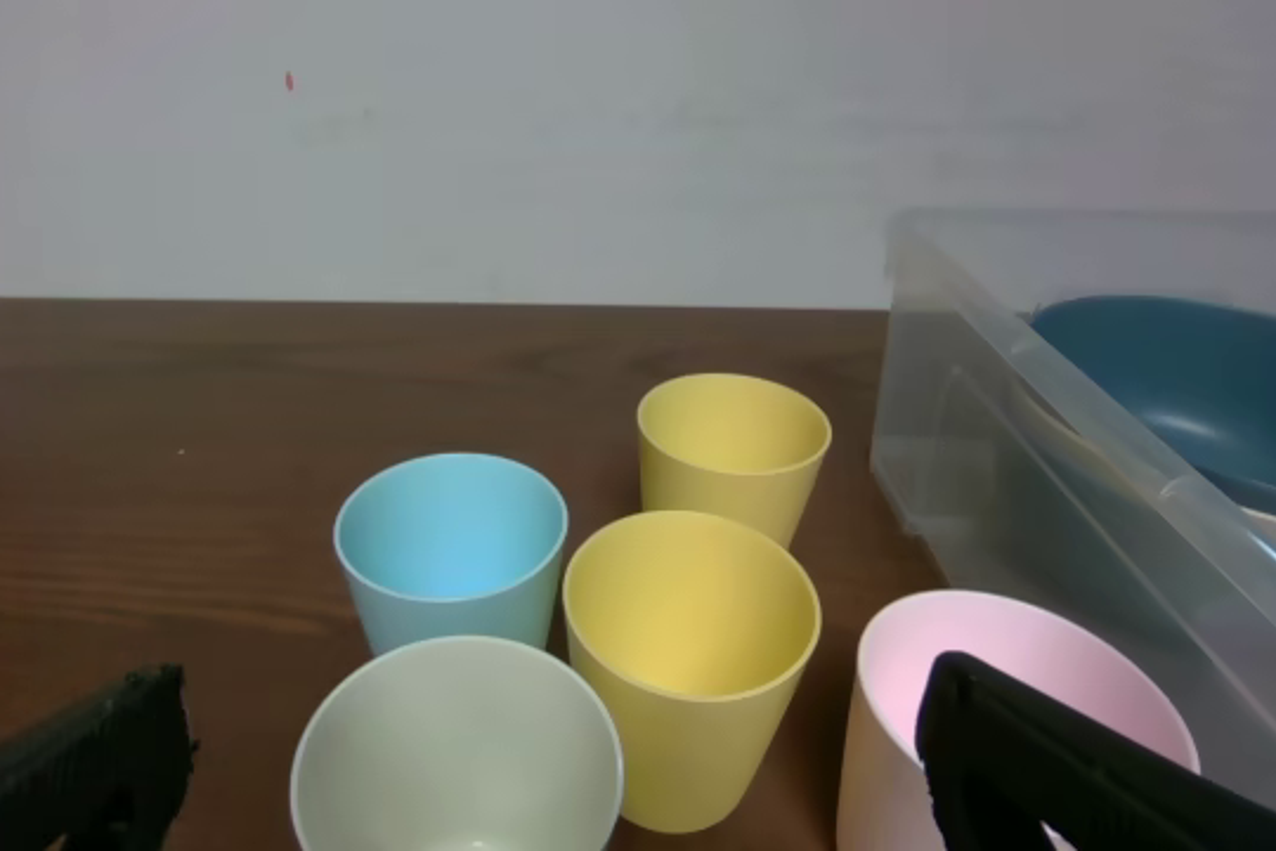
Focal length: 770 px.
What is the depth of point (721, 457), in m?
0.35
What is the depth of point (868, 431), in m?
0.46
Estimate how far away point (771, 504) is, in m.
0.29
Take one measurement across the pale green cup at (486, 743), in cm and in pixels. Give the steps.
True span ≈ 7.7 cm
Edges: (298, 743), (620, 743)
Span in the image = 620 − 298 = 322 px
